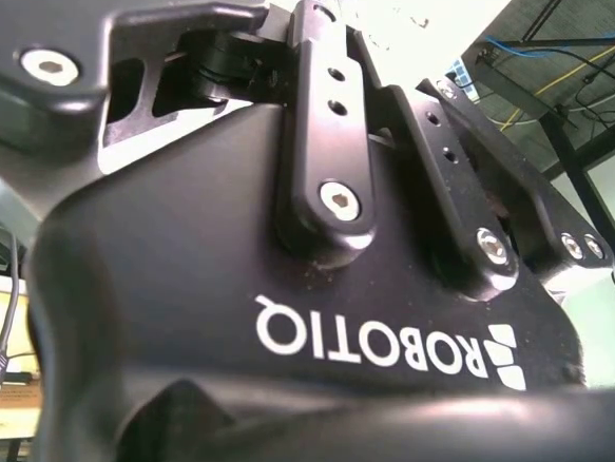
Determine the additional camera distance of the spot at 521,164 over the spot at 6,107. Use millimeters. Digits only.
58
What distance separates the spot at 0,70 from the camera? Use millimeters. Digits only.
63
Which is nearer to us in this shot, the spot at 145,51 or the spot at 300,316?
spot at 300,316
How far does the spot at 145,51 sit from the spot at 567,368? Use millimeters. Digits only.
110
